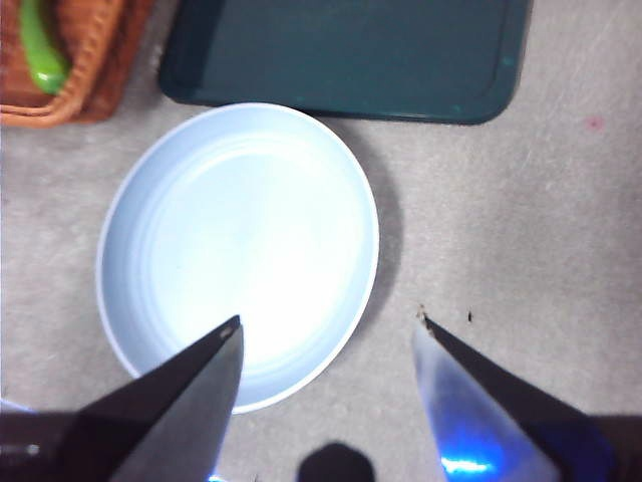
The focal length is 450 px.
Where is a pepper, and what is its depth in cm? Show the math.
Position in the image: (40, 51)
Edges: (24, 52), (55, 41)
Apparent size = sqrt((55 - 24)^2 + (52 - 41)^2) = 33 px
Real size: about 2.5 cm
Distance from the camera = focal length * real size / apparent size = 450 * 2.5 / 33 = 34.1 cm
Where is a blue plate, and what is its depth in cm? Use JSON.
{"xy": [242, 252], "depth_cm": 31.1}
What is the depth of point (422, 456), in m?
0.252
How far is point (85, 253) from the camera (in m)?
0.352
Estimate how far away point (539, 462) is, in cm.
7.1
